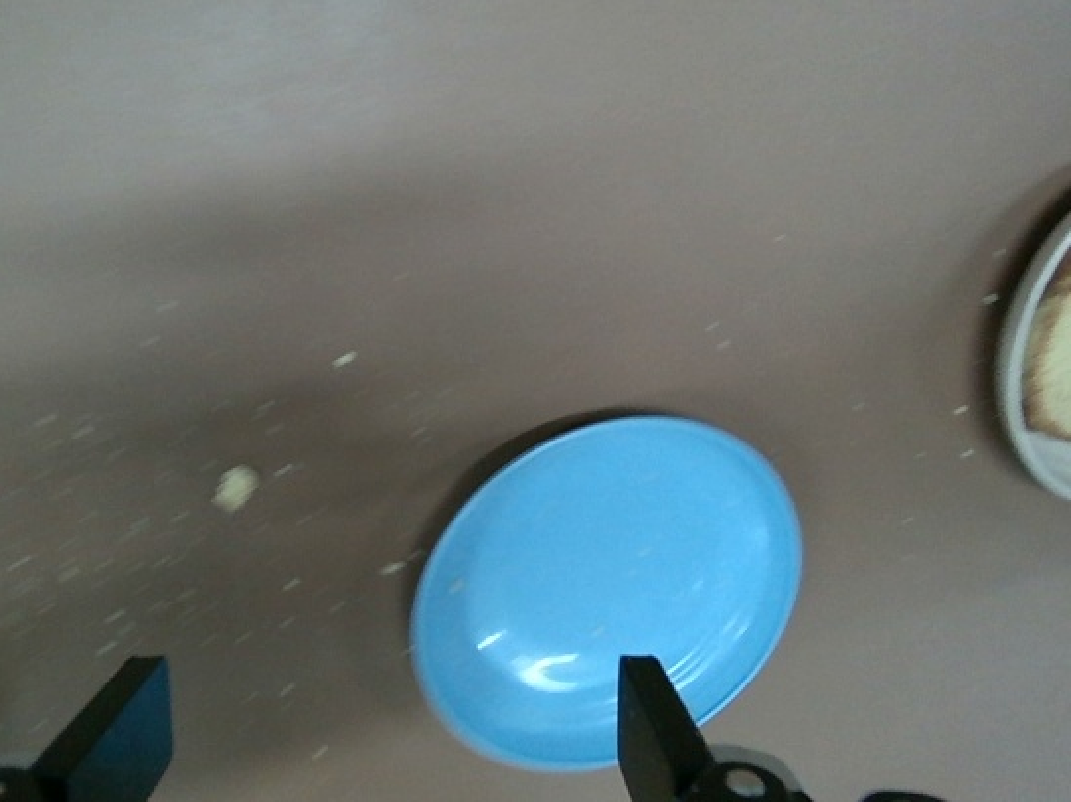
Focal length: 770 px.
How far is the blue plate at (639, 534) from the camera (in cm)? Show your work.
True span ≈ 20.1 cm
Edges: (418, 676), (792, 505)
Span in the image = sqrt((792 - 418)^2 + (676 - 505)^2) = 411 px
Distance from the camera = focal length * true span / span in the image = 770 * 20.1 / 411 = 37.7 cm
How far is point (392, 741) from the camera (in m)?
0.402
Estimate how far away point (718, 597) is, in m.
0.404
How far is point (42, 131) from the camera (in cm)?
28.2
